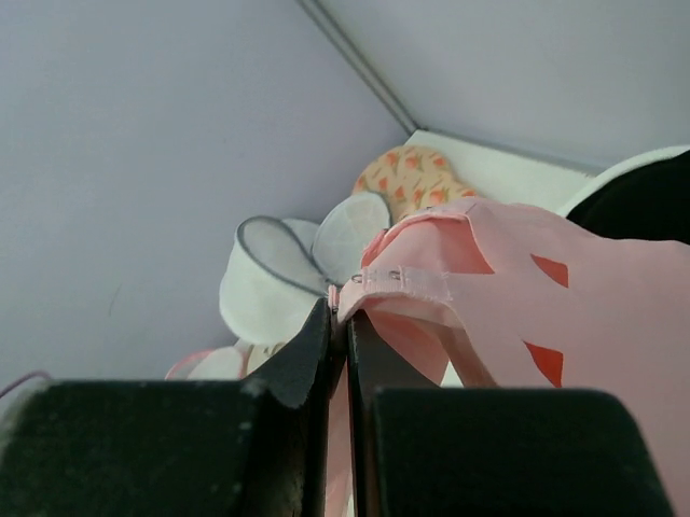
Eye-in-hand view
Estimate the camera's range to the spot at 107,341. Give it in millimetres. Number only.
749
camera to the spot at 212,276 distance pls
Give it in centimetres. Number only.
77.9
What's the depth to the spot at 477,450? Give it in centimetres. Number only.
3.0
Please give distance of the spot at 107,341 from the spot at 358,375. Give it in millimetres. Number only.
806
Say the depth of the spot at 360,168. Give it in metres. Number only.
0.810
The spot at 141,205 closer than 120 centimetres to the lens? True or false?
True
